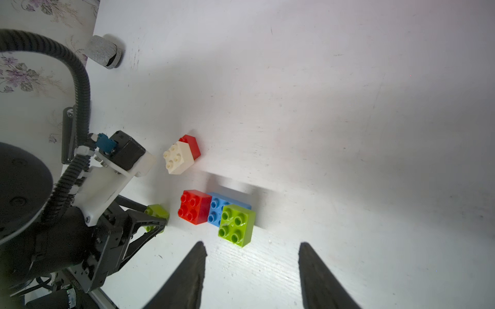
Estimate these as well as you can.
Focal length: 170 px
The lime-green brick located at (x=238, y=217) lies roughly 0.086 m from the fingertips.
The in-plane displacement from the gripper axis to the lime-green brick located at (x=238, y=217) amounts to 0.011 m to the left and 0.047 m down.
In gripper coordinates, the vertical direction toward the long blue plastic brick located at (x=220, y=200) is down.
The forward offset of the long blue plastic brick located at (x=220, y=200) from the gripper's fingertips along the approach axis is 0.105 m.
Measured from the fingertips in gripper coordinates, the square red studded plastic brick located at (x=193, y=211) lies 0.065 m to the left, 0.060 m down and 0.092 m forward.
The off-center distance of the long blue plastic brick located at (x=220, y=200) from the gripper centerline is 0.034 m to the left.
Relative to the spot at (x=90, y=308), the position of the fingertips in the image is higher.
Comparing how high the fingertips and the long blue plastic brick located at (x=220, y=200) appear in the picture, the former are lower.
